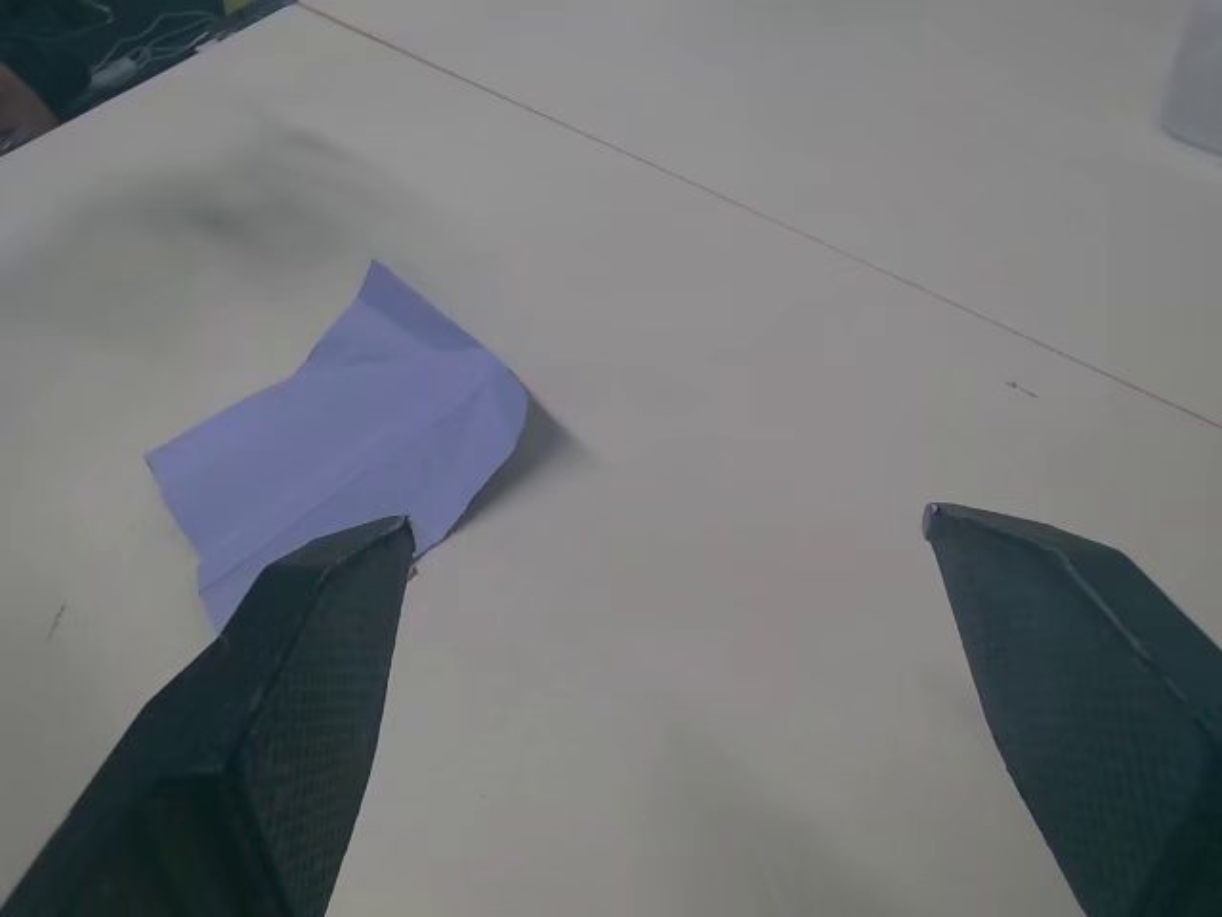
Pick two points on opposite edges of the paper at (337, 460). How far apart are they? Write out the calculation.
Real size ~ 12.8 cm
Endpoints: (198, 578), (477, 342)
Size in pixels = sqrt((477 - 198)**2 + (578 - 342)**2) = 365 px
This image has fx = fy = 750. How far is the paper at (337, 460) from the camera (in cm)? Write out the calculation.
Depth = focal length * real size / size in pixels = 750 * 12.8 / 365 = 26.3 cm
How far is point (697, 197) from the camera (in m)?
0.34
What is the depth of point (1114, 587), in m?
0.07
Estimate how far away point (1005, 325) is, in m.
0.27
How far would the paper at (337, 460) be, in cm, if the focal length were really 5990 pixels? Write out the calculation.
Depth = focal length * real size / size in pixels = 5990 * 12.8 / 365 = 210.1 cm
